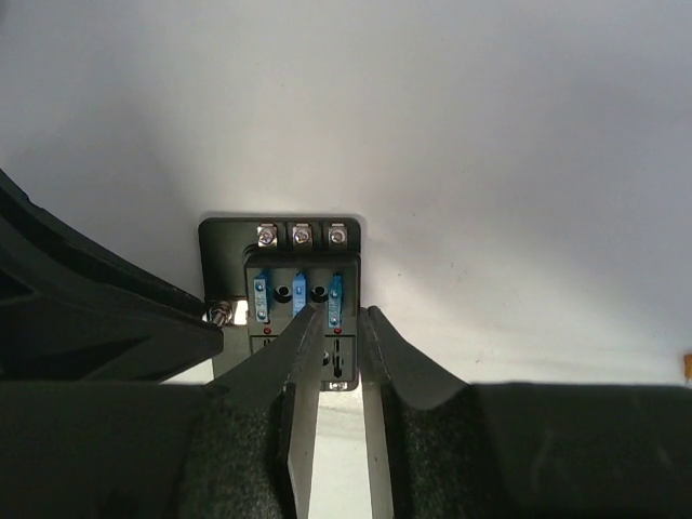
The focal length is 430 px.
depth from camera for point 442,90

about 6.8 inches

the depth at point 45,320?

about 4.7 inches

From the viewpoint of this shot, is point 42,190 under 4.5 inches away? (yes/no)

no

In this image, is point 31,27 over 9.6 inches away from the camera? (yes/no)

no

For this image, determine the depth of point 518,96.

about 6.8 inches

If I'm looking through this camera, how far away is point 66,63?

about 6.7 inches

